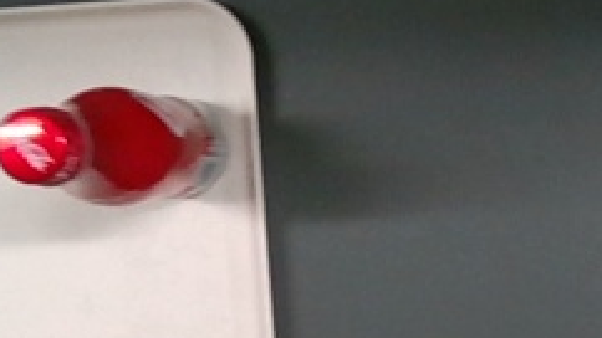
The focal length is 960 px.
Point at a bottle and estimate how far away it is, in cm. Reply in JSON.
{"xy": [118, 145], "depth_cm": 38.2}
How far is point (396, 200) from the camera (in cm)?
52.0
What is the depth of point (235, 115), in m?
0.514
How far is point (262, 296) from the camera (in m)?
0.523
